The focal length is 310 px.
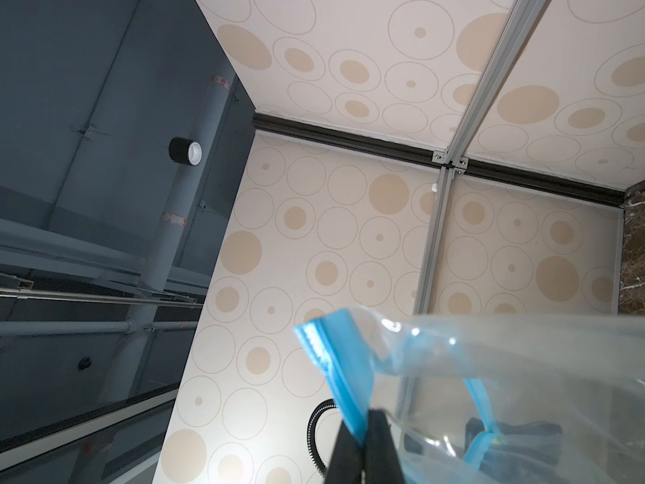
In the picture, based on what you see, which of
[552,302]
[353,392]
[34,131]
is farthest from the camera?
[34,131]

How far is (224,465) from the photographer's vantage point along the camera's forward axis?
0.73 meters

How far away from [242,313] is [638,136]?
2.971ft

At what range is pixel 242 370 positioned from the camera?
0.76m

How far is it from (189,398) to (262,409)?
173 mm

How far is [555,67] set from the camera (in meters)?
0.46

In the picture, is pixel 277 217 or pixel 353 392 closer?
pixel 353 392

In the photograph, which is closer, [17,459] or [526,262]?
[526,262]

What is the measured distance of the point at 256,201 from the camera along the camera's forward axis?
33.32 inches

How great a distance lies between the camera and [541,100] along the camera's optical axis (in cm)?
52.9

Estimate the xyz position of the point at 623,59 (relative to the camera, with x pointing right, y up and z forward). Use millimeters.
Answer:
(447, 253, 413)

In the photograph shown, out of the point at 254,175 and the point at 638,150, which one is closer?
the point at 638,150

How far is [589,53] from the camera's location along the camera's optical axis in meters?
0.42

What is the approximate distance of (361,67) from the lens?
602 millimetres

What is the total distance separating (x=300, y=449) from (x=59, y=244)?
2.09 metres

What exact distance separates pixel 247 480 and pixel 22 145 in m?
2.50

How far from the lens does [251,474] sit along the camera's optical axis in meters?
0.72

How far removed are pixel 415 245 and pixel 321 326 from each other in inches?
28.87

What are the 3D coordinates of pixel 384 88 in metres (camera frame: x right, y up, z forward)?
(0.130, 0.290, 0.635)

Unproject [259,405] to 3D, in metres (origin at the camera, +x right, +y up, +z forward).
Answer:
(-0.140, -0.354, 0.743)

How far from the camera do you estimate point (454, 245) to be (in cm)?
75.0

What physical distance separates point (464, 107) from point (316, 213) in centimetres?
41.1

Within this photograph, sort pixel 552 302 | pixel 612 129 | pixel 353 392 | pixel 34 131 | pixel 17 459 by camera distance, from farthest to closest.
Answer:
1. pixel 34 131
2. pixel 17 459
3. pixel 552 302
4. pixel 612 129
5. pixel 353 392
